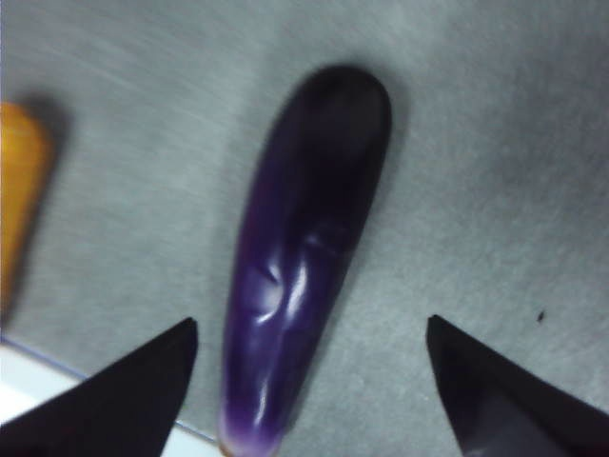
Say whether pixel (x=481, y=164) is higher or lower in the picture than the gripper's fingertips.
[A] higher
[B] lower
[A] higher
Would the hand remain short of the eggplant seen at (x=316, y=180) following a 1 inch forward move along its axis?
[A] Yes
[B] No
[A] Yes
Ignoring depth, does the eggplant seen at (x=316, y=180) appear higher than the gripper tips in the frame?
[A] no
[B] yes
[B] yes
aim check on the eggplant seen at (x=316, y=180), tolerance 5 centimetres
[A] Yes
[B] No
[A] Yes
